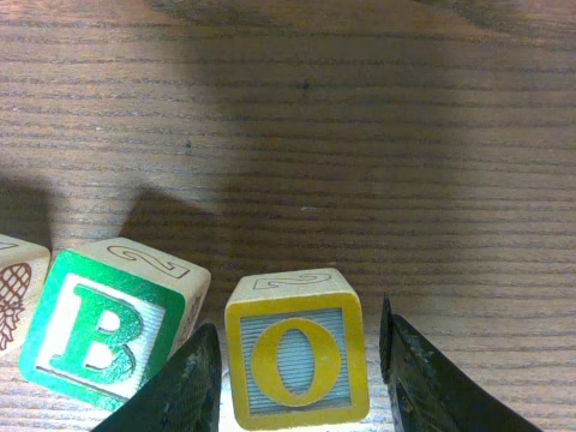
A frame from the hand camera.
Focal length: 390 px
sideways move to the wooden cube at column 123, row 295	3.6cm to the left
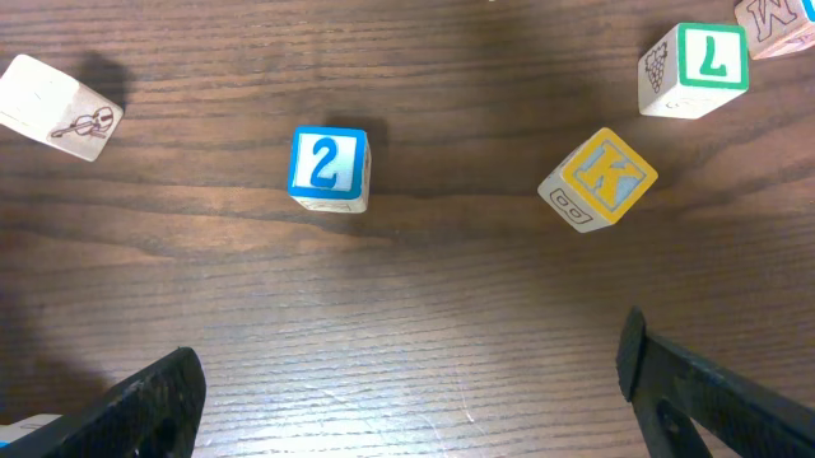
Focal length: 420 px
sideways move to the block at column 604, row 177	8.1cm to the right
